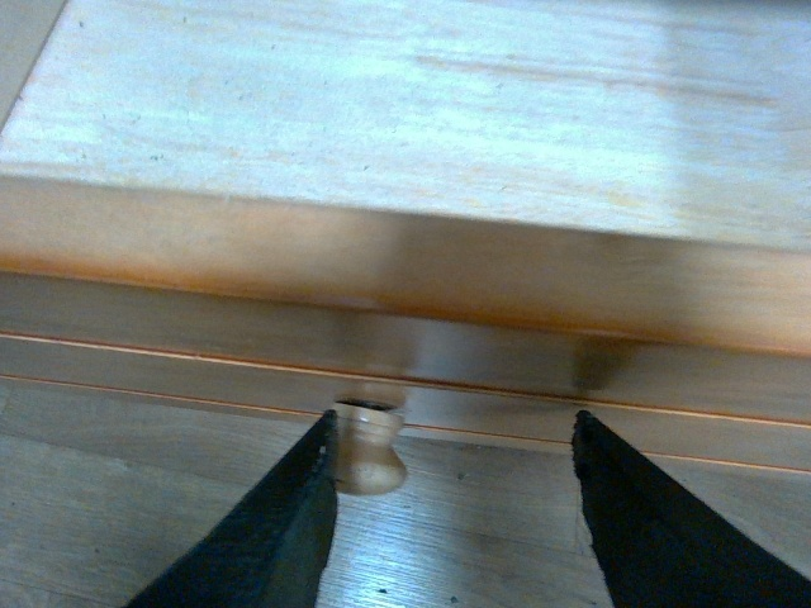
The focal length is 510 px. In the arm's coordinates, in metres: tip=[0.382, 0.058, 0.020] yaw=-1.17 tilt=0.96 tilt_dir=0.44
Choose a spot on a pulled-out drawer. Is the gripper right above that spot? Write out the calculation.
Pulled-out drawer: at (368, 450)
Going straight down, the gripper lands at: (434, 513)
Error right in the picture: about -0.014 m
Error up in the picture: about -0.006 m (as if seen from straight overhead; perspective puts the point's pixel above the landing spot)
Picture right, in the arm's axes = (cos(yaw), sin(yaw)) = (cos(-1.17), sin(-1.17)) = (0.390, -0.921)
Picture up, in the arm's axes = (-sin(yaw), cos(yaw)) = (0.921, 0.390)
Move = error right * picture right + error up * picture up = -0.014 * (0.390, -0.921) + (-0.006) * (0.921, 0.390) = (-0.011, 0.011) m
Target = tip + move = (0.382, 0.058) + (-0.011, 0.011) = (0.371, 0.069) m
Length of the move = sqrt((-0.011)^2 + 0.011^2) = 0.016 m
Lined up (within 0.02 m)? 0.016 < 0.02, so yes
